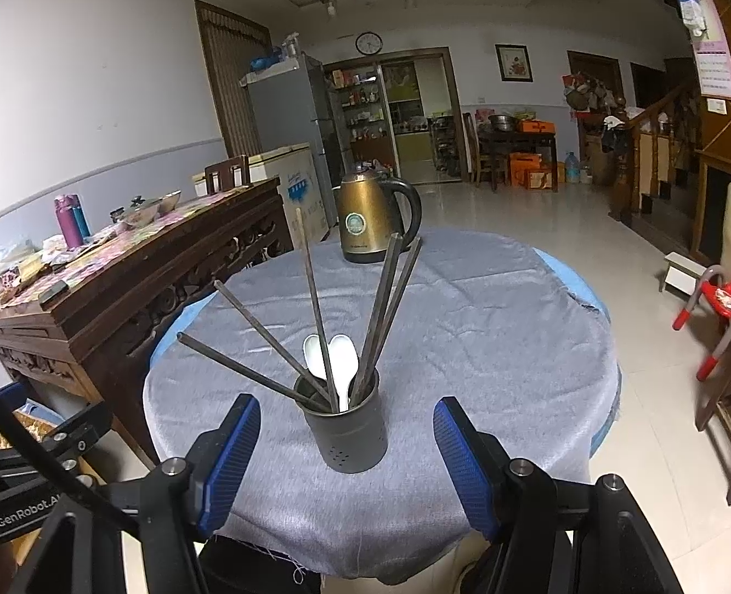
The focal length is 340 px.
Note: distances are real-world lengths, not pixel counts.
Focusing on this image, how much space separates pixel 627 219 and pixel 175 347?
3470 mm

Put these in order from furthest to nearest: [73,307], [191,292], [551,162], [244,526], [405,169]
1. [405,169]
2. [551,162]
3. [191,292]
4. [73,307]
5. [244,526]

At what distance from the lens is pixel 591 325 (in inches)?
17.85

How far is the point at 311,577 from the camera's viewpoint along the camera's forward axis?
1.007 feet

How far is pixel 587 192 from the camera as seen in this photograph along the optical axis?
3.442 meters

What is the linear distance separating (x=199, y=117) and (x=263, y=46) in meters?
1.884

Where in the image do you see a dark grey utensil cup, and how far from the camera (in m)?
(348,432), 0.288 m

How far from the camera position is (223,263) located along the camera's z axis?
913mm

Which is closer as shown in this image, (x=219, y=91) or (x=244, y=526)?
(x=244, y=526)

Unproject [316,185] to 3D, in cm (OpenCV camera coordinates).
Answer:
(-43.5, -101.2, 290.5)

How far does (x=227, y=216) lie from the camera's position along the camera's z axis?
0.928m

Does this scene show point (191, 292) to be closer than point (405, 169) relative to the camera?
Yes

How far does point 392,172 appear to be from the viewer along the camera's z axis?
471.3cm

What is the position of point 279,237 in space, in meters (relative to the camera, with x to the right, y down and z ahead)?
(-0.330, -0.234, 1.268)

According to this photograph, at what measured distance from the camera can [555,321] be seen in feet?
1.605

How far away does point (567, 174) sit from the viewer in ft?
12.995

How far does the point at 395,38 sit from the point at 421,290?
4.767 metres

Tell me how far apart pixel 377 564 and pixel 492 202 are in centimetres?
364.6
